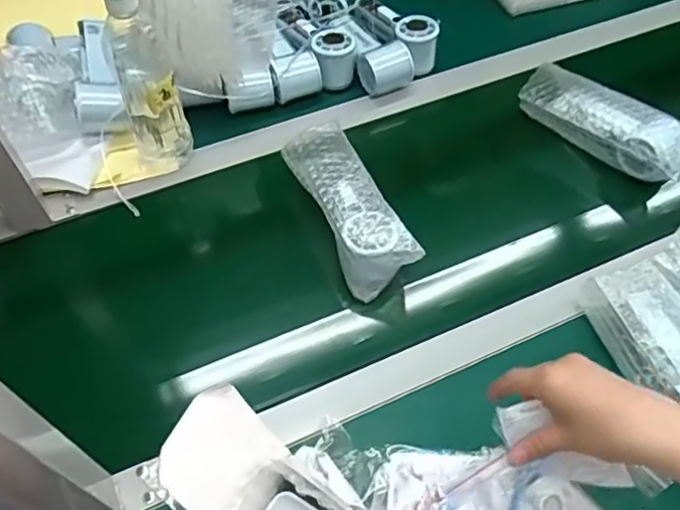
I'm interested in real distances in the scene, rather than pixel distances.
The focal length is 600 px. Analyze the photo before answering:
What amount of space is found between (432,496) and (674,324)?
0.282m

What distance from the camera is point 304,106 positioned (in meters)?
0.817

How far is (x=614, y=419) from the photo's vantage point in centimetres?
36.9

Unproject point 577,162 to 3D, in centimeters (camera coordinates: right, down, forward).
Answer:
(31.4, -12.2, 79.8)

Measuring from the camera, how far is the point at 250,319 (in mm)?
1045

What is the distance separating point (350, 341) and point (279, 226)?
38.7 centimetres

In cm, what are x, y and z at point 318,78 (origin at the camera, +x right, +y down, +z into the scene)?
(-2.8, -22.4, 76.9)

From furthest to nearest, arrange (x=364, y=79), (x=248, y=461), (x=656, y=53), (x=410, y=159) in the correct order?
(x=410, y=159) > (x=656, y=53) > (x=364, y=79) > (x=248, y=461)

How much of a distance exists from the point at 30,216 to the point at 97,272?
20.5cm

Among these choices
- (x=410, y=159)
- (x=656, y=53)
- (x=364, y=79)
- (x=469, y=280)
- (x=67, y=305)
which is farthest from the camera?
(x=410, y=159)

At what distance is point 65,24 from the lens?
31.83 inches

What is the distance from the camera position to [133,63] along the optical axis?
27.52 inches

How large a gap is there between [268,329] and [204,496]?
28.82 inches

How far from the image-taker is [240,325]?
1.048 metres

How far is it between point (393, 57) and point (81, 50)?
15.15 inches

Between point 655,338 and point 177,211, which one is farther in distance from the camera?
point 177,211

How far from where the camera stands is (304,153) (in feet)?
2.204

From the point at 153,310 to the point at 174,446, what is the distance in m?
0.670

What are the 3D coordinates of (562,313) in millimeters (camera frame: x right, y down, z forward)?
(236, 62, 639)

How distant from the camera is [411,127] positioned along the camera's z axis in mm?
1213

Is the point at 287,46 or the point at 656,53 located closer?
the point at 287,46

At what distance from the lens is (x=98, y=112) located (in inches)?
27.60
